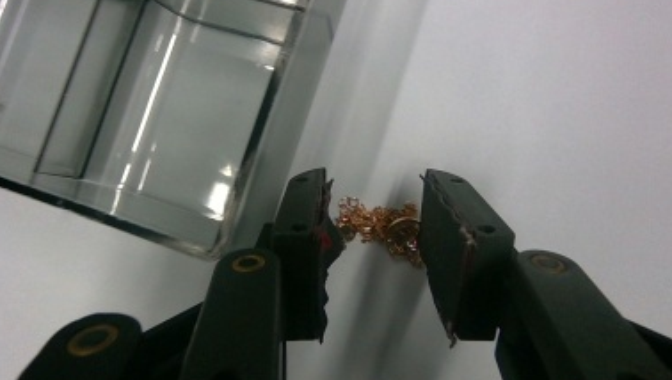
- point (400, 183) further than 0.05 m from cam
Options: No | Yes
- Yes
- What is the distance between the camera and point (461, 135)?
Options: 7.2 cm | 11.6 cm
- 11.6 cm
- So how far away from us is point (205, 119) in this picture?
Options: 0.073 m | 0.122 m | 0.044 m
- 0.122 m
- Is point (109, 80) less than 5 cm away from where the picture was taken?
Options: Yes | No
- No
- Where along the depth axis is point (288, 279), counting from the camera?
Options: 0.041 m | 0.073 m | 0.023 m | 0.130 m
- 0.073 m
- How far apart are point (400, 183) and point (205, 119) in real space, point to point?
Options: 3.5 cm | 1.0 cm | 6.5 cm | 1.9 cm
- 6.5 cm
